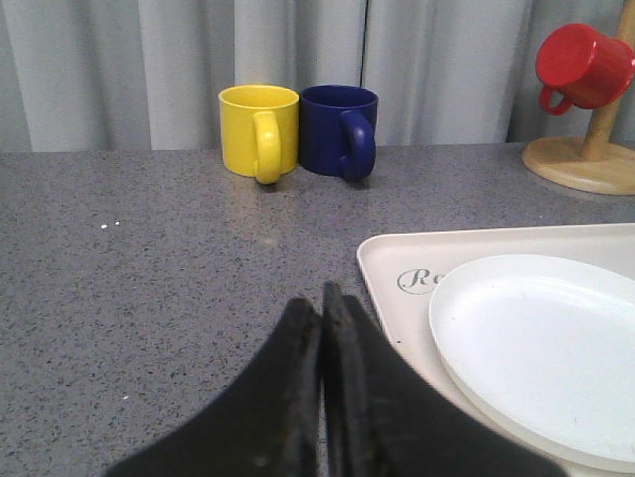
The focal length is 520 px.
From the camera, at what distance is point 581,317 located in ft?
1.259

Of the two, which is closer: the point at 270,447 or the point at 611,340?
the point at 270,447

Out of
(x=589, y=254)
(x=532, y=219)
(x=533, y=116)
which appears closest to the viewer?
(x=589, y=254)

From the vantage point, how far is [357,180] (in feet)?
1.907

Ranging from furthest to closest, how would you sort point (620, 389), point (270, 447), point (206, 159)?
point (206, 159) > point (620, 389) > point (270, 447)

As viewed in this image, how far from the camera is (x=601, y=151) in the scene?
0.608m

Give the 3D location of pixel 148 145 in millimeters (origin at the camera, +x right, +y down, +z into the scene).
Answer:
(-214, -118, 661)

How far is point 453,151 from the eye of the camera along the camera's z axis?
66.4 centimetres

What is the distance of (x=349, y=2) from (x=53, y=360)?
45.9cm

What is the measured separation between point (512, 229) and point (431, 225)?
0.236ft

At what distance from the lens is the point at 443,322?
1.214 ft

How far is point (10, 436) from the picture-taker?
29.1 cm

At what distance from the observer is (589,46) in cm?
49.3

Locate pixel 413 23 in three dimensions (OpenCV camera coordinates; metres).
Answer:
(0.113, -0.251, 0.604)

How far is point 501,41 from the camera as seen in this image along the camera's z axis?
617 millimetres

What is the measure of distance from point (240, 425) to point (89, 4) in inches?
24.93

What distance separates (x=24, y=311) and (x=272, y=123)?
0.279 metres

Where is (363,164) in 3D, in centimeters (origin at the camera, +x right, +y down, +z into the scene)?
(4.8, -7.7, 54.1)

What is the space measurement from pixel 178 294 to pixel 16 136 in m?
0.394

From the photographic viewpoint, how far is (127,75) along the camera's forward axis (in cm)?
62.4

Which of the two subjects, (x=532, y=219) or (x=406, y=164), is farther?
(x=406, y=164)

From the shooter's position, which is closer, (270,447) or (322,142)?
(270,447)

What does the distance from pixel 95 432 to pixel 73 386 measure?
40mm
